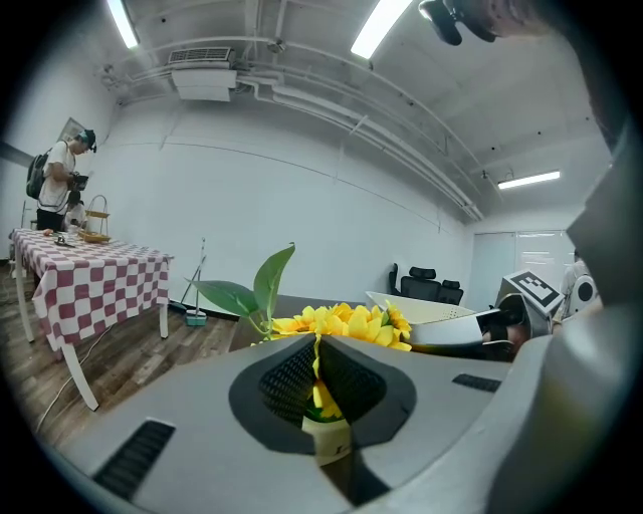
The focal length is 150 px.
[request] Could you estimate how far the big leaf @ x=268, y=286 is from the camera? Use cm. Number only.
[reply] 13.6
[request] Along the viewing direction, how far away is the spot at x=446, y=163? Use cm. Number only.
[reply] 233.4
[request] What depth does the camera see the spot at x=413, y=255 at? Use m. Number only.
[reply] 2.353
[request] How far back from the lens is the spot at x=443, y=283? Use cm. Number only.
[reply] 238.2
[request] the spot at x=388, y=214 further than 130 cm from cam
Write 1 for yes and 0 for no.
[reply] 1
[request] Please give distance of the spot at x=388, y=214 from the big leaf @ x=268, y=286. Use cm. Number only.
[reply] 241.6
